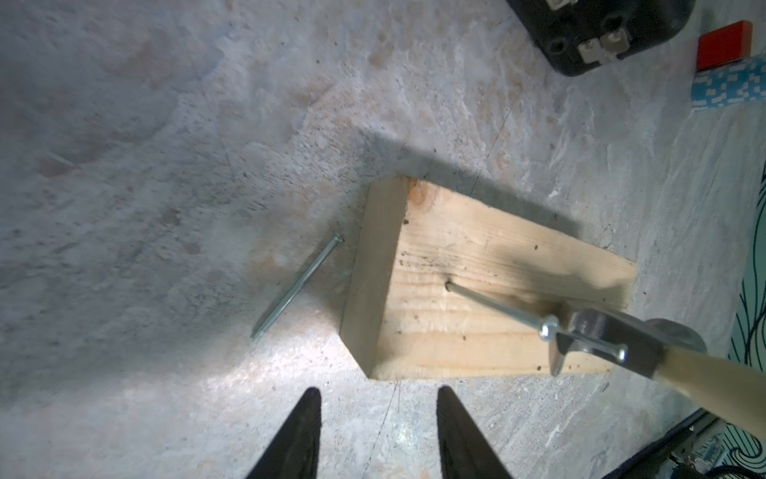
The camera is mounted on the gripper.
Q1. is the block @ 435,236 on the gripper's right side
(yes/no)
A1. Yes.

Q2. Tell me the along-axis distance from the gripper's tips to the block @ 435,236. In cm, please. Round it. Just the number.
A2. 4

Q3. What vertical correction in the tool frame aligns the tool tip with the block @ 435,236? In cm, please. Round it. Just the number. Positive means up.
A3. 4

